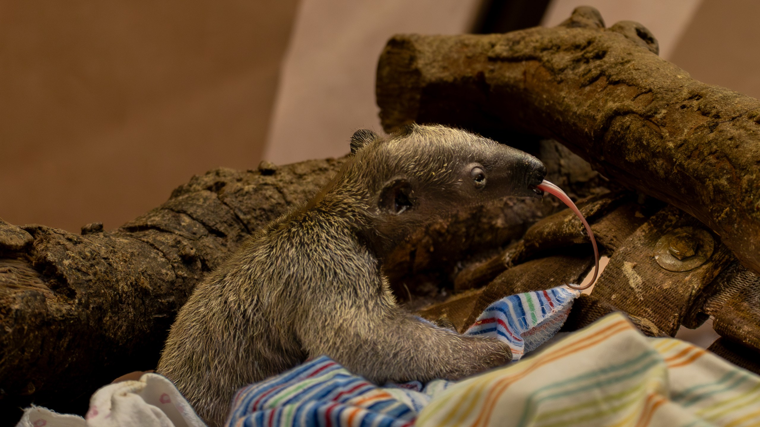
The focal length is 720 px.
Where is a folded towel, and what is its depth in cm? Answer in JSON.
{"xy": [125, 407], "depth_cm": 40.7}
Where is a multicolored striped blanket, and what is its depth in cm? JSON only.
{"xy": [389, 403], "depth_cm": 37.3}
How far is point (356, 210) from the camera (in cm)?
49.5
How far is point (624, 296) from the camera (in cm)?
52.3
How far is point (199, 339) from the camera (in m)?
0.466
